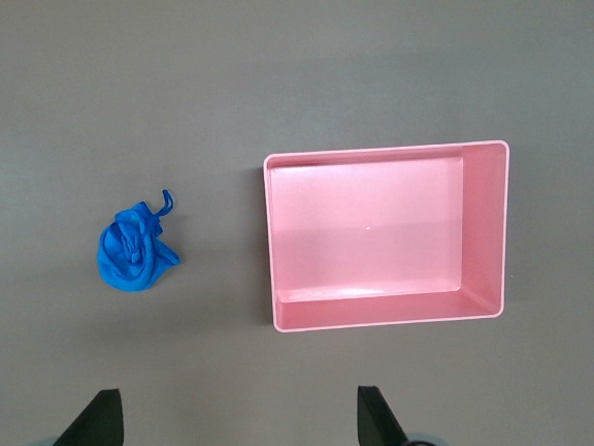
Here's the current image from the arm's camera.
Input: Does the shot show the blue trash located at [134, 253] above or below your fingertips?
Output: above
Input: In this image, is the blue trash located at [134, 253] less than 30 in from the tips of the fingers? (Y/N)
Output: Y
